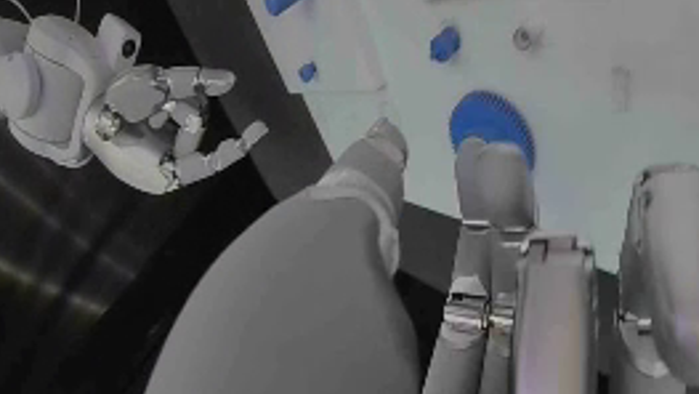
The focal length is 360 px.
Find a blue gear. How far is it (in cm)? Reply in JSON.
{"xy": [485, 115], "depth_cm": 20.1}
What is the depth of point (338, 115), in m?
0.328
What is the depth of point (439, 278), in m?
0.372
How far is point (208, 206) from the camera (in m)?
1.014
